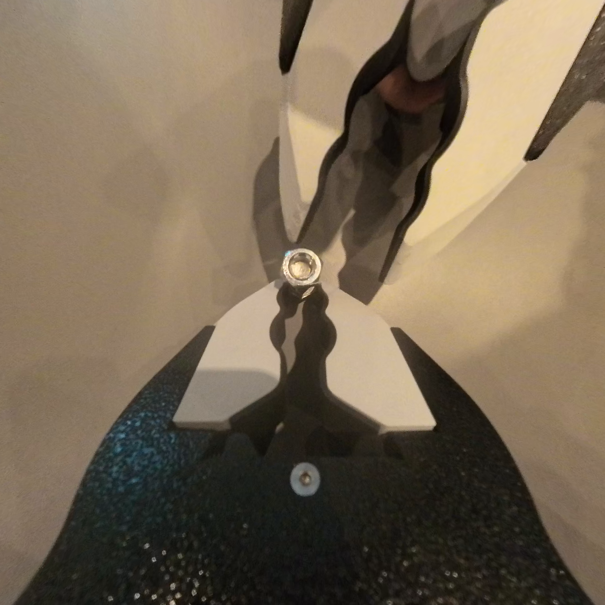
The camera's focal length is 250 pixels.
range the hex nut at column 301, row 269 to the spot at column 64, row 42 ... 0.230 m
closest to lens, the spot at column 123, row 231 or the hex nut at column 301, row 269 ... The hex nut at column 301, row 269
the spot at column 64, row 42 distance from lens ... 0.168 m
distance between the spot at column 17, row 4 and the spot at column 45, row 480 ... 0.304 m
